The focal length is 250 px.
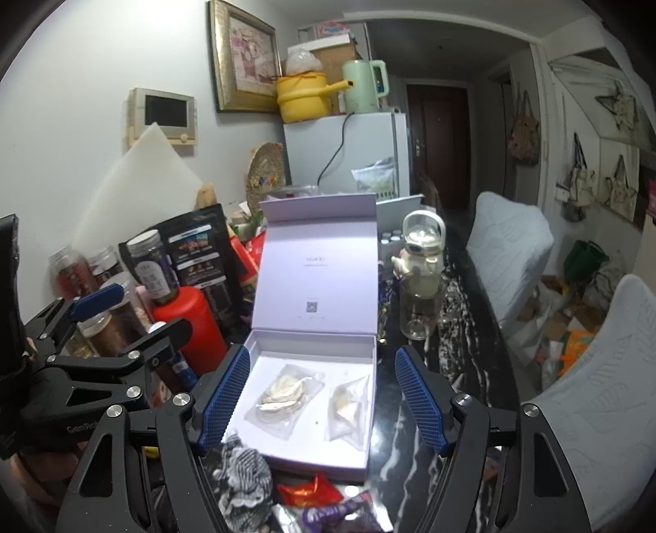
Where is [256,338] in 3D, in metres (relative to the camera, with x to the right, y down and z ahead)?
(-0.122, 0.110, 0.449)

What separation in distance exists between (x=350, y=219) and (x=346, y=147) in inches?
23.57

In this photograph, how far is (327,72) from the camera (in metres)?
0.823

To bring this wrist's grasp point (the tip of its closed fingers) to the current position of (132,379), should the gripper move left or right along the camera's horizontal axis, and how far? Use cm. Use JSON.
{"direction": "left", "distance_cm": 8.9}

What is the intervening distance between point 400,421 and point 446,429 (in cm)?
29.9

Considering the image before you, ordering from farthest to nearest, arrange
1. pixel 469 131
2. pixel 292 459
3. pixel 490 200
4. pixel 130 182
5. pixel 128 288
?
1. pixel 469 131
2. pixel 490 200
3. pixel 130 182
4. pixel 128 288
5. pixel 292 459

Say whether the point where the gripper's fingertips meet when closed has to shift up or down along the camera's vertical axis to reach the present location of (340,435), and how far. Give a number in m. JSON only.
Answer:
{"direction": "down", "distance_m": 0.180}

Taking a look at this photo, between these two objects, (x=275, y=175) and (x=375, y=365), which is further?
(x=275, y=175)

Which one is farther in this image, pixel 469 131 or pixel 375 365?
pixel 469 131

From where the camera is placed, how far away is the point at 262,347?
18.08 inches

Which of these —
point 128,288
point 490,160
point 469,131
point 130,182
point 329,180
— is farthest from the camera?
point 469,131

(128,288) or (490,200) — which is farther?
(490,200)

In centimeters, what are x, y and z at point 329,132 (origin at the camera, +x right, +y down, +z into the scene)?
(2.7, -58.8, 88.9)

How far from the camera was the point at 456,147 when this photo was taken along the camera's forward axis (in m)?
2.910

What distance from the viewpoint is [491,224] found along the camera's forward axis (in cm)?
63.6

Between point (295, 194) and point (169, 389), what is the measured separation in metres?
0.524

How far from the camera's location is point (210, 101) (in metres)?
0.603

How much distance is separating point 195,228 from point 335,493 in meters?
0.470

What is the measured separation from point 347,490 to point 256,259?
49.1 centimetres

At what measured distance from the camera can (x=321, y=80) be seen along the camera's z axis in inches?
30.65

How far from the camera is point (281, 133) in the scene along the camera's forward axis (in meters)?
1.064

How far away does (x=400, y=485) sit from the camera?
0.229m

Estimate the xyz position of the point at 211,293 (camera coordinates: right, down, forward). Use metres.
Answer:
(-0.217, 0.027, 0.461)

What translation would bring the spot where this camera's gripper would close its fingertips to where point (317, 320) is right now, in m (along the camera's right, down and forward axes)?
(-0.010, 0.033, 0.293)

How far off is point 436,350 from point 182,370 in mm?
451

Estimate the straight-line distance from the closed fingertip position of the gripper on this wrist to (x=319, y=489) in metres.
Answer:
0.222

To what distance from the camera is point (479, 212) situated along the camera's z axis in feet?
2.294
